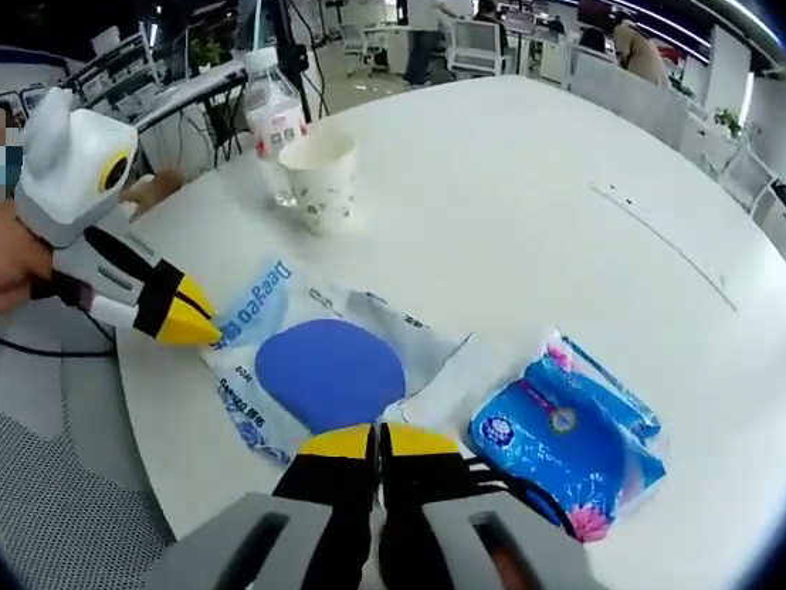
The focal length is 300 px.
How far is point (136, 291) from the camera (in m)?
0.145
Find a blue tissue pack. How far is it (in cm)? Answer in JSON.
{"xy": [565, 429], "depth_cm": 14.2}
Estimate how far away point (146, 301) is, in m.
0.149
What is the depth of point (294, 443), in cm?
16.7
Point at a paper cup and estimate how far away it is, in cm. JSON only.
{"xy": [317, 192], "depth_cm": 23.8}
